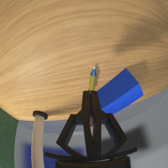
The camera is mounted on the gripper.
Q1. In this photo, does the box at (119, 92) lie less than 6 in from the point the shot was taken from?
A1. No

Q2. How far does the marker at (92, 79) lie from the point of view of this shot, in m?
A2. 0.206 m

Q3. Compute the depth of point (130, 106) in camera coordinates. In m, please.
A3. 2.342 m

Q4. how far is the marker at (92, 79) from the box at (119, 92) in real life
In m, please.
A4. 0.083 m

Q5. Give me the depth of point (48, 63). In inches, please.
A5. 6.8 in

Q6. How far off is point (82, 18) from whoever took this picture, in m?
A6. 0.112 m

